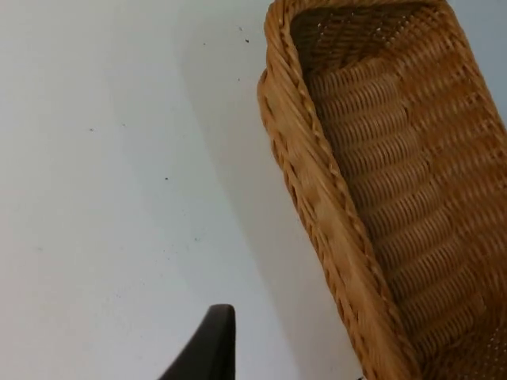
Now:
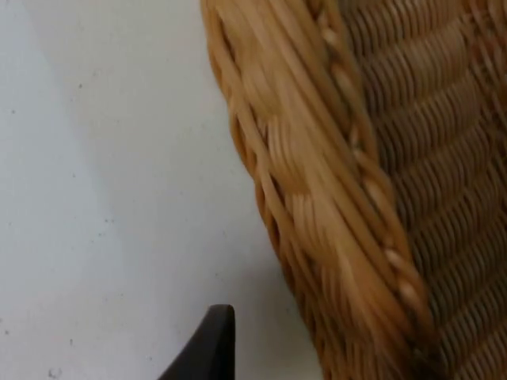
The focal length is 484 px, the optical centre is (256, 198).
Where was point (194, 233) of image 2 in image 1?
[261, 196]
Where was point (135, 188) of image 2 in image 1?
[234, 174]
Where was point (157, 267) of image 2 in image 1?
[245, 208]
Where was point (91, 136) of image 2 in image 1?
[216, 150]
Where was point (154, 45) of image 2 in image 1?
[241, 114]
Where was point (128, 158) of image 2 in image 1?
[231, 161]
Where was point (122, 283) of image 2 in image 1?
[230, 212]
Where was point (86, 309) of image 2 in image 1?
[216, 220]
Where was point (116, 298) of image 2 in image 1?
[227, 219]
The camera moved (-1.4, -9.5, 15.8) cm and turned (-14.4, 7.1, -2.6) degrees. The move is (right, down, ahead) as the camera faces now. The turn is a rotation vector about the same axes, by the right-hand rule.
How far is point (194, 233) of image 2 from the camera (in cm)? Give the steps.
Match in image 1: (261, 196)
Lens distortion: small
Corrected for the turn = (261, 196) rotated by (14.4, -7.1, 2.6) degrees = (203, 70)
Disparity in y = 70 - 233 = -163 px
Pixels from centre = 70 - 198 = -128 px
Depth = (focal length · move down - pixels from centre · move ahead) / disparity = (484 · (-9.5) - (-128) · 15.8) / (-163) = (-4598 - (-2022.4)) / (-163) = -2575.6 / (-163) = 15.8 cm
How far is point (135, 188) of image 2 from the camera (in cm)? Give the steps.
Match in image 1: (234, 174)
Lens distortion: small
Corrected for the turn = (234, 174) rotated by (14.4, -7.1, 2.6) degrees = (175, 44)
Disparity in y = 44 - 188 = -144 px
Pixels from centre = 44 - 198 = -154 px
Depth = (focal length · move down - pixels from centre · move ahead) / disparity = (484 · (-9.5) - (-154) · 15.8) / (-144) = (-4598 - (-2433.2)) / (-144) = -2164.8 / (-144) = 15.0 cm
